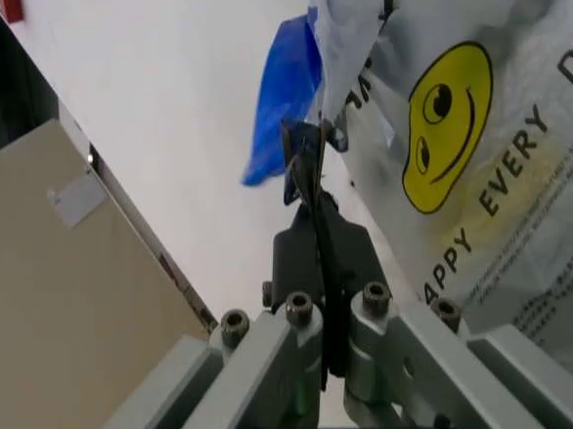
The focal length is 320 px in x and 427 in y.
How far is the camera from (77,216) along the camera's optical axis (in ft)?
6.532

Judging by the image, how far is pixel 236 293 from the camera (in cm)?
81.0

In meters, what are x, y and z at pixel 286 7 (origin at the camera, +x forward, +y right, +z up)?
(0.423, -0.001, 0.207)

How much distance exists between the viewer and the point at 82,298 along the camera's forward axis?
187.0 cm

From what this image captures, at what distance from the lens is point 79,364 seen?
1.771m

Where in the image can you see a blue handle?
(284, 110)

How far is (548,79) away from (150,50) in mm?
606

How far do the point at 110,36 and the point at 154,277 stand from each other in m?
1.667

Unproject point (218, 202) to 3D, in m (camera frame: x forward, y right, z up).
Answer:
(0.689, -0.149, 0.019)

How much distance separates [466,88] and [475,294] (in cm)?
16.3

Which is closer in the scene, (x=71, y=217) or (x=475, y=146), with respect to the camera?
(x=475, y=146)

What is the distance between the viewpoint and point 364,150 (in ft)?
1.253

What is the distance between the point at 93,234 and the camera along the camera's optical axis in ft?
6.593

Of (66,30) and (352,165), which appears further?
(66,30)

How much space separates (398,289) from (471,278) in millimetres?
87

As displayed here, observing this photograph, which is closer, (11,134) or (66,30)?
(66,30)

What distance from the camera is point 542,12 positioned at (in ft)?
0.809

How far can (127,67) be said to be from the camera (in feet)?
2.187
